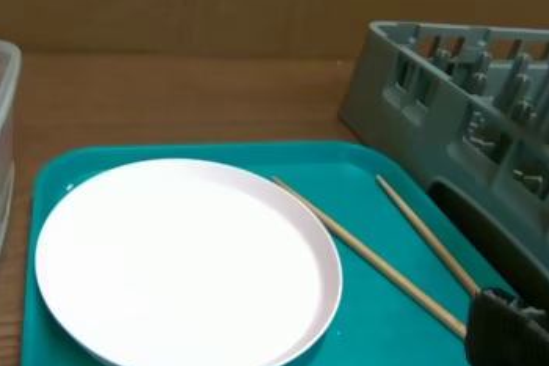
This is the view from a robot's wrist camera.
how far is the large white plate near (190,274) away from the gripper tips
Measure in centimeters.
23.4 cm
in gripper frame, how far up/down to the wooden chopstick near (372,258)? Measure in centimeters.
16.7 cm down
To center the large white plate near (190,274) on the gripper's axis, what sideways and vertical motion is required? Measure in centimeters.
2.2 cm to the left, 15.1 cm down
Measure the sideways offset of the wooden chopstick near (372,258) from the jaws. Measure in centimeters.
10.3 cm to the right
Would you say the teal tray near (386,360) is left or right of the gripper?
Right
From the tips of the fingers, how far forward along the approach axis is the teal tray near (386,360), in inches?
5.2 in
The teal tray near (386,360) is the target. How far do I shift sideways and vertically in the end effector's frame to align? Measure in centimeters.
9.3 cm to the right, 17.5 cm down
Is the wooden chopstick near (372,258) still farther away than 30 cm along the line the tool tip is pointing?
Nope
